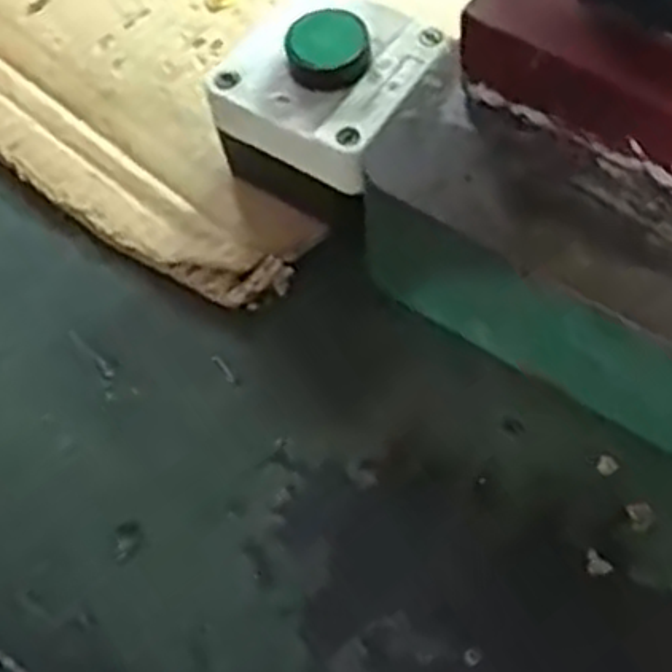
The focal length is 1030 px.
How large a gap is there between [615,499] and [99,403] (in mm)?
177

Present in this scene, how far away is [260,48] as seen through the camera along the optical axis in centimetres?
35.8

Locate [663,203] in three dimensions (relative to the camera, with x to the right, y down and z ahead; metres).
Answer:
(0.100, -0.040, 0.307)

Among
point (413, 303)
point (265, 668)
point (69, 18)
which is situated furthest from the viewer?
point (69, 18)

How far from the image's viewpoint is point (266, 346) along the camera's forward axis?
37.1 cm

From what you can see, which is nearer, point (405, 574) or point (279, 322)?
point (405, 574)

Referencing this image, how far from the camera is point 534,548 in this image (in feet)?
1.097

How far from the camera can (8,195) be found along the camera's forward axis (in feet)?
1.321

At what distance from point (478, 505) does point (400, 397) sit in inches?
1.78

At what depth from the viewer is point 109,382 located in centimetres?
36.9

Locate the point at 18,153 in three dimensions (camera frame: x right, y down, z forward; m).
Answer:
(-0.123, -0.072, 0.405)

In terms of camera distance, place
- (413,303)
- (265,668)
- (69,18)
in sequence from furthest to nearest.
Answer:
(69,18) > (413,303) > (265,668)

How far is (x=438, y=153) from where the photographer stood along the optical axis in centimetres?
32.1

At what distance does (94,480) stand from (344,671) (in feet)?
0.337

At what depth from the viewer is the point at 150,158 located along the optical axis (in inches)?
16.23

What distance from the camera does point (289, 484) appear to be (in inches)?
13.69

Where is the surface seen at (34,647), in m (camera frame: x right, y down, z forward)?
(-0.090, 0.092, 0.330)

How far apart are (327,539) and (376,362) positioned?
2.48 inches

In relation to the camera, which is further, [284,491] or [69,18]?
[69,18]

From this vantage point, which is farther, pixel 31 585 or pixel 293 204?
pixel 293 204

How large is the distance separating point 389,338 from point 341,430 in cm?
3.7

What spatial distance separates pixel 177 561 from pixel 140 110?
181 millimetres

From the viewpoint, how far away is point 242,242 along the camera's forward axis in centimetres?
38.3
